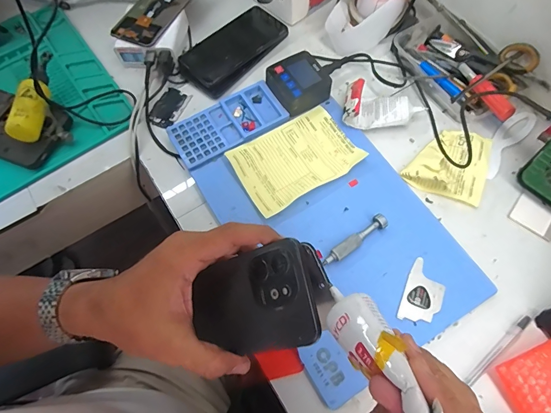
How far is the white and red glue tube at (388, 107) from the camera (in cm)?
47.2
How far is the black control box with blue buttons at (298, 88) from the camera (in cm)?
48.3
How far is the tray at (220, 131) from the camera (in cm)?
46.8
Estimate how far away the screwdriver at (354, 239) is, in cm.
40.8
